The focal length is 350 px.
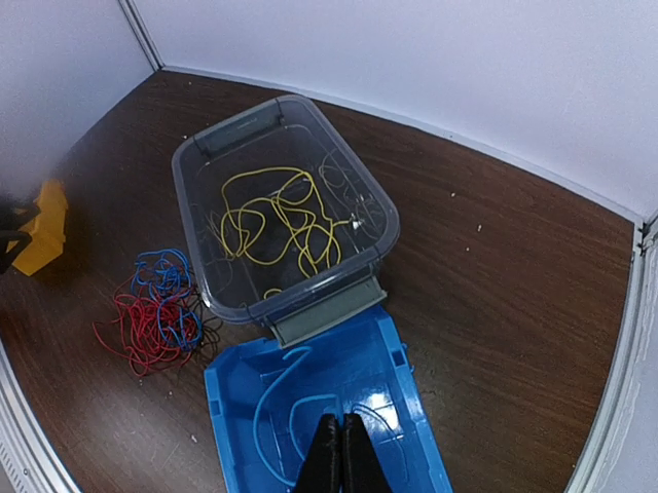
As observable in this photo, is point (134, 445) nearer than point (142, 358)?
Yes

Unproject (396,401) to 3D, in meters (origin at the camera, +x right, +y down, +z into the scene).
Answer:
(0.055, 0.139, 0.285)

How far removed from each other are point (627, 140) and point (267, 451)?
0.55m

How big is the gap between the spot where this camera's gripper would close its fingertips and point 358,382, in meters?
0.25

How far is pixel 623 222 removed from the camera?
0.38 metres

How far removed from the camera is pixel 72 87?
2.121 feet

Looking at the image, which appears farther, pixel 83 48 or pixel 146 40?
pixel 146 40

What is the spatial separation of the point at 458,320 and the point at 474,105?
0.31 m

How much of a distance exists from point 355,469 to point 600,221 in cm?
49.8

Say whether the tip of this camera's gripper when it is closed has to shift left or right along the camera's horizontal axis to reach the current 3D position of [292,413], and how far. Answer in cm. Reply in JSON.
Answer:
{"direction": "left", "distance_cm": 4.3}

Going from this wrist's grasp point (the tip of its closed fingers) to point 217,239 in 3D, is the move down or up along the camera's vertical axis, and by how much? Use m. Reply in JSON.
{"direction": "up", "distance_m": 0.059}

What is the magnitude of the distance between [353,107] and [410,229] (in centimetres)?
26.5

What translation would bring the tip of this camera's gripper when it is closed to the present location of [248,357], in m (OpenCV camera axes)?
(-0.082, 0.051, 0.215)

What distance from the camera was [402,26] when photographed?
41.0cm

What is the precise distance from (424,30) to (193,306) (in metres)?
0.47

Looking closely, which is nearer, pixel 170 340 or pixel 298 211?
pixel 170 340

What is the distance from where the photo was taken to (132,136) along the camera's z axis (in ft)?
2.07

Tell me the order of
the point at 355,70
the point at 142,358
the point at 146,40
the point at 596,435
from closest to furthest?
the point at 596,435
the point at 142,358
the point at 355,70
the point at 146,40

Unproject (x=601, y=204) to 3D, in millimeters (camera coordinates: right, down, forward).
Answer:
(390, -57, 402)

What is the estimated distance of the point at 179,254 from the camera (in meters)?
0.45

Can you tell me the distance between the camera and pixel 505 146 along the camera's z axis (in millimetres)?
476

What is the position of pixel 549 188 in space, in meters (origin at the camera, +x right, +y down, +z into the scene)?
(0.306, -0.079, 0.428)

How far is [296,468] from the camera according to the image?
0.962ft

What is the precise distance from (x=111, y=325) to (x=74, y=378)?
0.331ft

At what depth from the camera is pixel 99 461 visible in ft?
1.00

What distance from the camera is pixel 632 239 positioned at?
368 mm

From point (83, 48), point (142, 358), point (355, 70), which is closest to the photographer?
point (142, 358)
